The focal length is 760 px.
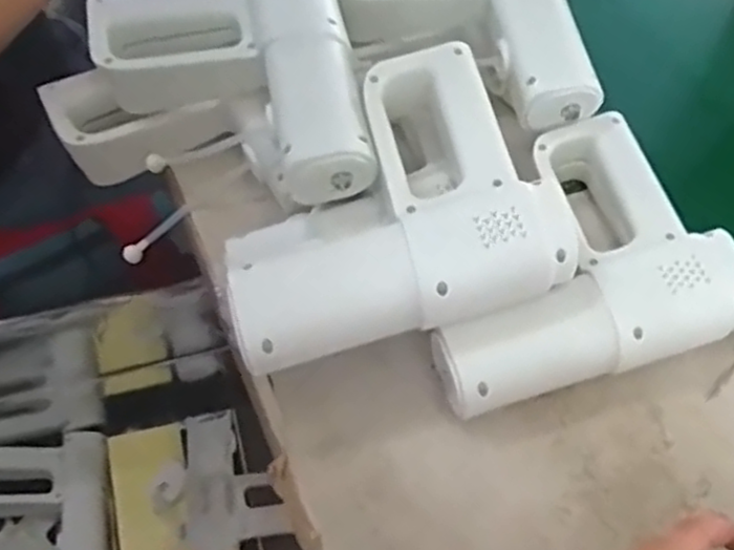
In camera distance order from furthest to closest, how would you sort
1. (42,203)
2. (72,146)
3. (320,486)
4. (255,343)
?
(42,203) > (72,146) > (320,486) > (255,343)

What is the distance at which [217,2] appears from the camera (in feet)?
1.907

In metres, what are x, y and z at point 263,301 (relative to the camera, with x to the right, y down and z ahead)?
(-0.059, 0.015, 0.441)

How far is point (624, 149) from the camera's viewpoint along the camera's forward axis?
21.80 inches

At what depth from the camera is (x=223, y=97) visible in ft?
1.941

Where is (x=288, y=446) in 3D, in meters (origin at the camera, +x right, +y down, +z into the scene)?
(-0.049, 0.107, 0.485)

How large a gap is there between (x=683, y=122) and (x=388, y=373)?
0.505 meters

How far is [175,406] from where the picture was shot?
1.172 metres

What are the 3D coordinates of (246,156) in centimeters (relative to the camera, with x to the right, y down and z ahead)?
(-9.3, -9.1, 58.5)

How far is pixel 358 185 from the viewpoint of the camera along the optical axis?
516mm

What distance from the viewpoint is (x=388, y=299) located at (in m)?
0.446

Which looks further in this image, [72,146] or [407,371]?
[72,146]

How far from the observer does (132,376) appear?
110.9 centimetres

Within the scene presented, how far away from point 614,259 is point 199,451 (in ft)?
2.605

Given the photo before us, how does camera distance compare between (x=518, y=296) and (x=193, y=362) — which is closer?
(x=518, y=296)

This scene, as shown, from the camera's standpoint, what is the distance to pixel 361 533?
46.2 centimetres

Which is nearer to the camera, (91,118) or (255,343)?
(255,343)

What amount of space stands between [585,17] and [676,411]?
515 mm

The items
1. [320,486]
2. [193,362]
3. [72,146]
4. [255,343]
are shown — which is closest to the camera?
[255,343]

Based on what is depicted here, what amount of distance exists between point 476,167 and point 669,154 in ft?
1.332

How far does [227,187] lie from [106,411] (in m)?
0.676

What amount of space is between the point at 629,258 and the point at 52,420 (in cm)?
91.9

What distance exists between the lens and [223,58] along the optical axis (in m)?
0.551
